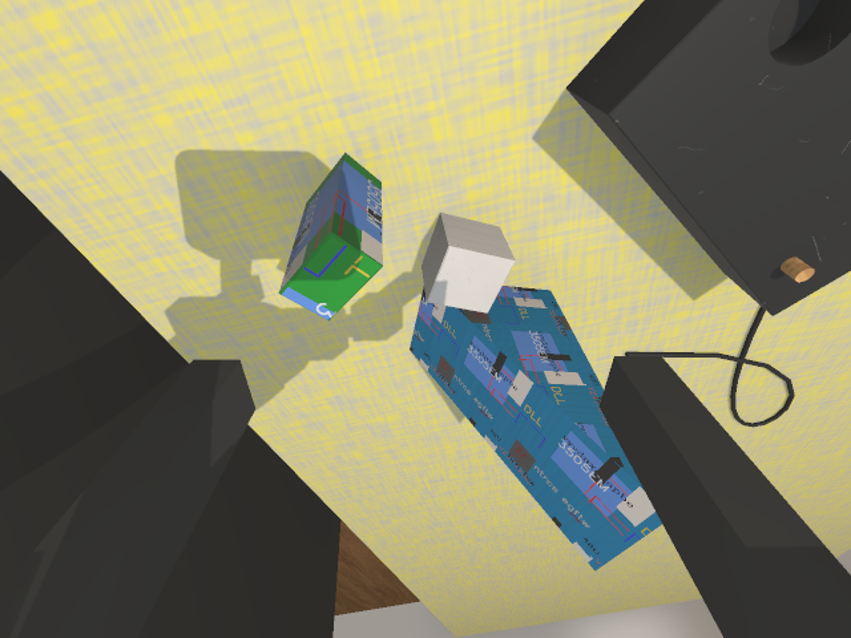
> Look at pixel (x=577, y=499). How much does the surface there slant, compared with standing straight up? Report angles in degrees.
30°
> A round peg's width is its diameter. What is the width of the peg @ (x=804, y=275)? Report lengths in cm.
0.8 centimeters
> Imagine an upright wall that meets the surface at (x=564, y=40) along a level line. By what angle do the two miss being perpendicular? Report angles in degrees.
0°
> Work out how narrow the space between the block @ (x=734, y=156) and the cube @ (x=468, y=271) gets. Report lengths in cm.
6.2 centimeters
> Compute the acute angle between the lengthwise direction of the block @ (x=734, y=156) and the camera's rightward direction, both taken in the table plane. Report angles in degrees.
39°
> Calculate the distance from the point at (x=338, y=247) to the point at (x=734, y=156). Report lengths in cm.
15.2 centimeters
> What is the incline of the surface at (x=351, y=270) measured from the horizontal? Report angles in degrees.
0°
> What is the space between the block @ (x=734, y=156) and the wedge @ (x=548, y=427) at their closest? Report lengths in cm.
7.3 centimeters
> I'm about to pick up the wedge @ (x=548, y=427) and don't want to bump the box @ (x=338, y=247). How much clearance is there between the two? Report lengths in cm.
5.5 centimeters
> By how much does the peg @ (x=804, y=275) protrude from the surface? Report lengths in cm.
0.9 centimeters
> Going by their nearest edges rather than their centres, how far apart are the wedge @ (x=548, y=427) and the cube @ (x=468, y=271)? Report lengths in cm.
0.4 centimeters
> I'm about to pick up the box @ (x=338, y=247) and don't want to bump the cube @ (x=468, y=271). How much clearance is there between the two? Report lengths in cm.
3.3 centimeters
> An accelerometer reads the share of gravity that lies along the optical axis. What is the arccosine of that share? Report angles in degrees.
42°
